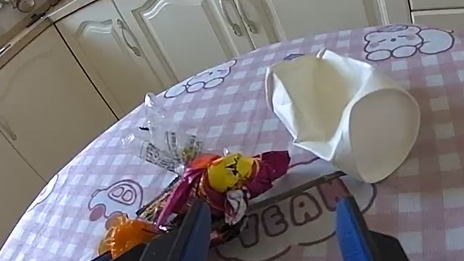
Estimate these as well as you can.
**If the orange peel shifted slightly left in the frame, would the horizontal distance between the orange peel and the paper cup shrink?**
no

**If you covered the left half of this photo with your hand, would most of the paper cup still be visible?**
yes

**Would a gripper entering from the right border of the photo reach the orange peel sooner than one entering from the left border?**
no

